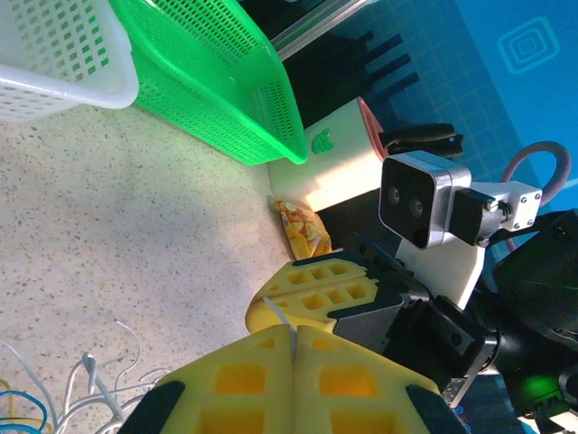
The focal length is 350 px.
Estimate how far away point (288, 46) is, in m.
0.782
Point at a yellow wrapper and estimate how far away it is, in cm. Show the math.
Position in the image: (302, 231)
Edges: (285, 233), (321, 219)
Size in the image = √((321 − 285)² + (233 − 219)²) = 39 px
True size ≈ 7.2 cm
Depth = focal length × true size ÷ size in the image = 350 × 7.2 ÷ 39 = 64.6 cm
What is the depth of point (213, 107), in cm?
40.7
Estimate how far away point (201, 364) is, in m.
0.070
